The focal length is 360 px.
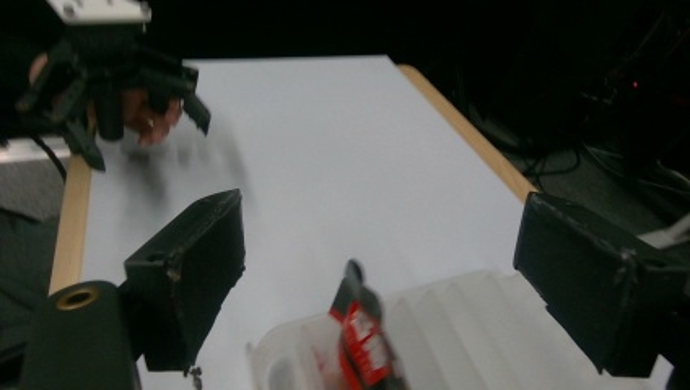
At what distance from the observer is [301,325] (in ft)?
0.822

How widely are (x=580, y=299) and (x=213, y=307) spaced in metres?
0.078

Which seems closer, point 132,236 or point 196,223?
point 196,223

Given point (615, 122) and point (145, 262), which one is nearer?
point (145, 262)

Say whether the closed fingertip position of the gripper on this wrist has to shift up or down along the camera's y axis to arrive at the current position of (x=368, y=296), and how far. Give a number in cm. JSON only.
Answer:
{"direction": "down", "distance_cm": 4.4}

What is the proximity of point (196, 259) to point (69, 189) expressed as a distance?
0.407 m

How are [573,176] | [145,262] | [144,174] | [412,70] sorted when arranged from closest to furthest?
[145,262], [144,174], [412,70], [573,176]

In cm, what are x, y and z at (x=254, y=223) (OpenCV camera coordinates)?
(-9.6, 3.1, 37.9)

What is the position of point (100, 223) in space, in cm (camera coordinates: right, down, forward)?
(-24.3, 2.9, 34.9)

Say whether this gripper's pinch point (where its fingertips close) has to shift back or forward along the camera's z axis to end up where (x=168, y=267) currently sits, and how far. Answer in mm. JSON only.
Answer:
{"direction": "back", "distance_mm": 51}

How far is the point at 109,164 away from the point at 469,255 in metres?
0.421

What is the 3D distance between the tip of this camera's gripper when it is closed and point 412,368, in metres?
0.173

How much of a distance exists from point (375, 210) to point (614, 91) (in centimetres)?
178.9

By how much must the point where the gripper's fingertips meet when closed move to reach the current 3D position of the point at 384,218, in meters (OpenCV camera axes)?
(0.038, 0.021, 0.299)

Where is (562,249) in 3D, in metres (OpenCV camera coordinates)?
(0.049, 0.012, 0.078)

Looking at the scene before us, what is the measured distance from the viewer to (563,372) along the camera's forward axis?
25.5 cm

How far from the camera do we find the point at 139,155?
423 mm

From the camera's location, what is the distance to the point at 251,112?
516mm

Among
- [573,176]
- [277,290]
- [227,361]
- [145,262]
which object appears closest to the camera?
[145,262]

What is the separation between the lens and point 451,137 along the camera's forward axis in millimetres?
553

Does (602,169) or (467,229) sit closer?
(467,229)

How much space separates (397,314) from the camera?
0.871 ft

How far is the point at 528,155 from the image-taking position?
1743 mm

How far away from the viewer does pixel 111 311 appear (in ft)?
0.183

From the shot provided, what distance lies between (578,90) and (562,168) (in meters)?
0.406

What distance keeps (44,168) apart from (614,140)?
257.3cm

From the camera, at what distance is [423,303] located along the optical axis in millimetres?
276
